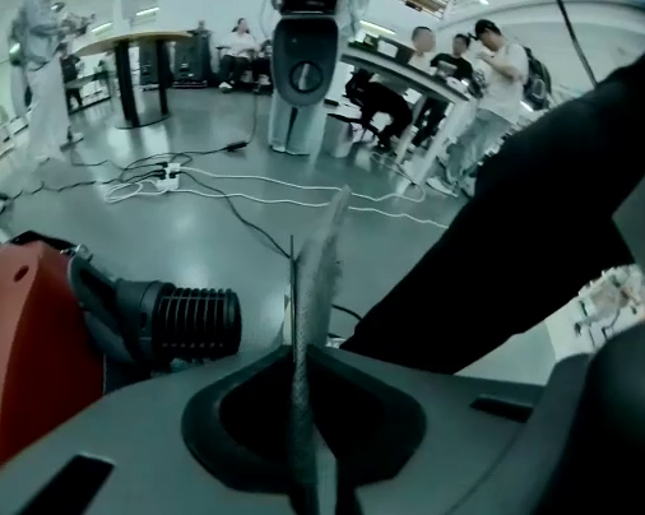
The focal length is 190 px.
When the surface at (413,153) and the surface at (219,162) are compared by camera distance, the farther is the surface at (413,153).
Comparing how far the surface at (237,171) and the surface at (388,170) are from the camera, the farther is the surface at (388,170).
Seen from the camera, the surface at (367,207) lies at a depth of 99.7 cm.
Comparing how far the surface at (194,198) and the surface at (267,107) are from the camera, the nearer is the surface at (194,198).
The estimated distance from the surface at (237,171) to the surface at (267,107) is 165.5 cm.
